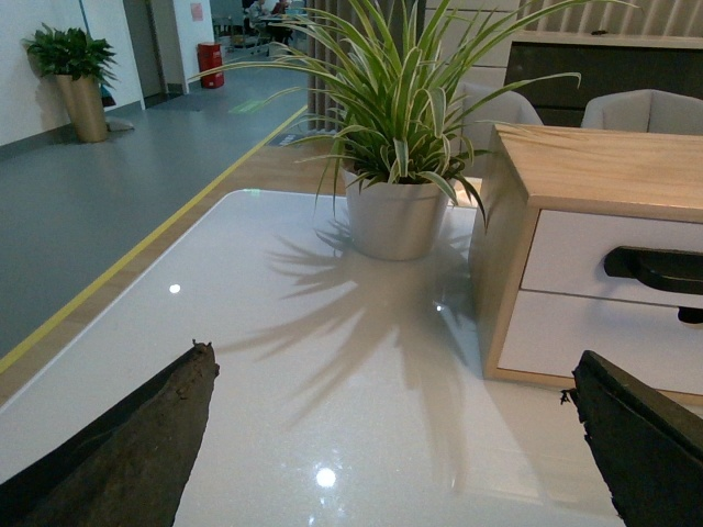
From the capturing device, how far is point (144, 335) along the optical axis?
52.0 centimetres

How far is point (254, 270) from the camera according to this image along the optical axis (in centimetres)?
64.9

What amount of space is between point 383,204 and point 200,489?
1.365 feet

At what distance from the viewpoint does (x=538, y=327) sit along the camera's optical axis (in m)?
0.42

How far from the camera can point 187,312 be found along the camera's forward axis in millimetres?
560

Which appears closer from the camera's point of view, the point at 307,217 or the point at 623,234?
the point at 623,234

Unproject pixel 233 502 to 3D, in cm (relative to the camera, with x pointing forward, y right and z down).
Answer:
(34.7, -9.4, 18.6)

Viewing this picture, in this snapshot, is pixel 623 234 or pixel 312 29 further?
pixel 312 29

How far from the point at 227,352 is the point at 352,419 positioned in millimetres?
168

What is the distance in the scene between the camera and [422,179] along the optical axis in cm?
60.2

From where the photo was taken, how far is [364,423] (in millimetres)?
417

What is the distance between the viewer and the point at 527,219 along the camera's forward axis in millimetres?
367

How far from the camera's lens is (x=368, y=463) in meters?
0.38

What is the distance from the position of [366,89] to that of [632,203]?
1.138 ft

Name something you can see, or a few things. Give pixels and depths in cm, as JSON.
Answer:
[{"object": "cabinet", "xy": [582, 165], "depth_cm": 42.6}]

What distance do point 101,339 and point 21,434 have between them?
0.13 metres

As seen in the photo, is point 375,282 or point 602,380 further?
point 375,282

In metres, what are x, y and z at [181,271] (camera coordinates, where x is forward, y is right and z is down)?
(0.640, -0.248, 0.003)
